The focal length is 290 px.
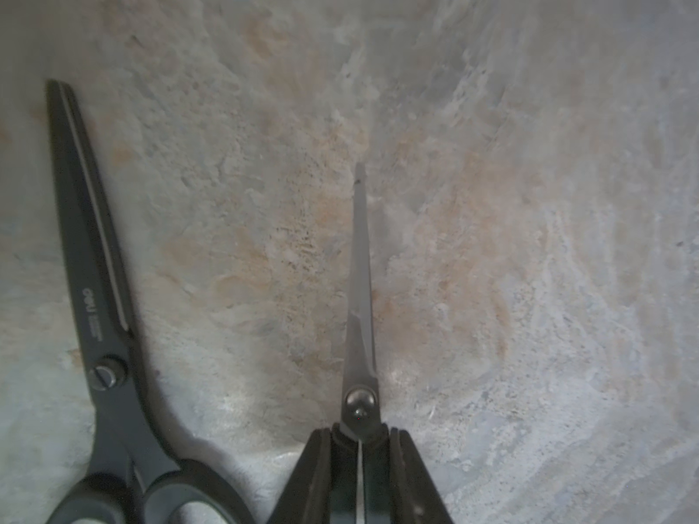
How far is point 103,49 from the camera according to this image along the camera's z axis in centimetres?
7.8

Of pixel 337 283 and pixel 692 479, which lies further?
pixel 692 479

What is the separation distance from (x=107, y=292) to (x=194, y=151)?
0.04m

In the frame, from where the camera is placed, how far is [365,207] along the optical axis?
89mm

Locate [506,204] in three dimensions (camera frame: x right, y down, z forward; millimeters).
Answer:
(51, -17, 92)

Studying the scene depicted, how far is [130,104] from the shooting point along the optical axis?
81mm

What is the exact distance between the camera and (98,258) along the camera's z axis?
8.4 centimetres

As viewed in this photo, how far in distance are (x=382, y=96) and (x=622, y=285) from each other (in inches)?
4.15

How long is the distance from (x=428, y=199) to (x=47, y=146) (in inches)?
4.03

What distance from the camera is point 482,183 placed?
9.1 cm

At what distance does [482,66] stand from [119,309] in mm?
123

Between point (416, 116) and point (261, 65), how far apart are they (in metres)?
0.04

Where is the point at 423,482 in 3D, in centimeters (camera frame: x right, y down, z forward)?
(1.7, 4.7, 6.5)

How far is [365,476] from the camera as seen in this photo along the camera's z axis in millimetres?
77

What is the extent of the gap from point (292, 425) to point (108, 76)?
0.11 metres

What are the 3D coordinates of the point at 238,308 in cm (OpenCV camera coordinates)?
(-3.3, 1.3, 9.1)

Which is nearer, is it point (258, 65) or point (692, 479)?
point (258, 65)

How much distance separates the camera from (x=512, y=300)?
98mm

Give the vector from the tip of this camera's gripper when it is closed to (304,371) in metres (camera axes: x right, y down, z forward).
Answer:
(-0.021, -0.019, 0.002)

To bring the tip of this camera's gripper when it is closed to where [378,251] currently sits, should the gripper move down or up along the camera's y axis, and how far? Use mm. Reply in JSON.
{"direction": "up", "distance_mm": 55}

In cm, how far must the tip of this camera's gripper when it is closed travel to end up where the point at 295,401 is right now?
2.6

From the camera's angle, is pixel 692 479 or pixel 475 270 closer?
pixel 475 270

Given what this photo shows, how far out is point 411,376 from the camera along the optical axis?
0.327ft

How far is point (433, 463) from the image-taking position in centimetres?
10.6

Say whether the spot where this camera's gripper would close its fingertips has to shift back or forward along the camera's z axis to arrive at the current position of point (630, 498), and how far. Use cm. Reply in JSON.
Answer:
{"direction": "forward", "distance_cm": 2.4}
